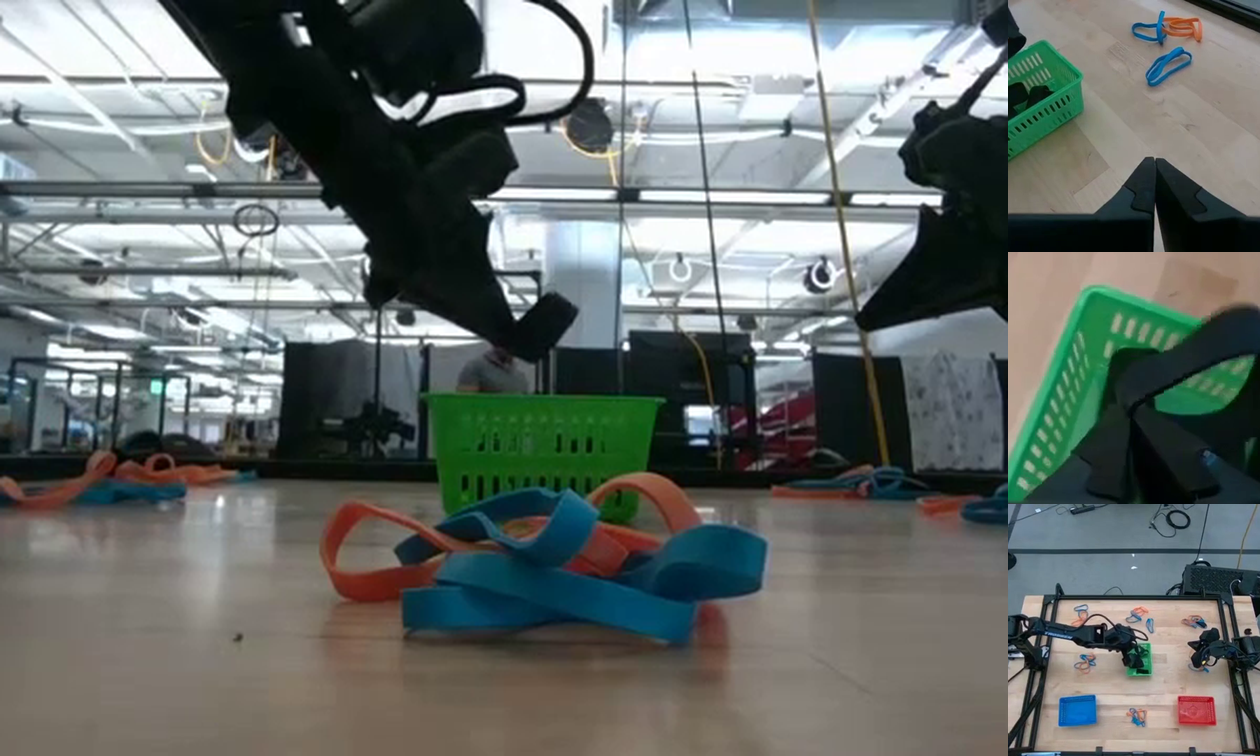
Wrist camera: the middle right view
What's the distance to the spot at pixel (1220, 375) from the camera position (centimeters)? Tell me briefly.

The spot at pixel (1220, 375) sits 19.8 centimeters from the camera.

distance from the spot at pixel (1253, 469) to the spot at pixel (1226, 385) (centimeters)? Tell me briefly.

Between the spot at pixel (1253, 469) and the spot at pixel (1226, 385), the distance is 4.3 centimeters.

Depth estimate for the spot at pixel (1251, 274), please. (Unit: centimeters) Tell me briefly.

The spot at pixel (1251, 274) lies at roughly 26.1 centimeters from the camera.

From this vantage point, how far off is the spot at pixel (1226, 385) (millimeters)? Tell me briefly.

From where the picture was taken, the spot at pixel (1226, 385) is about 204 millimeters away.

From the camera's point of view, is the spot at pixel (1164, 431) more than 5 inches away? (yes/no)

no

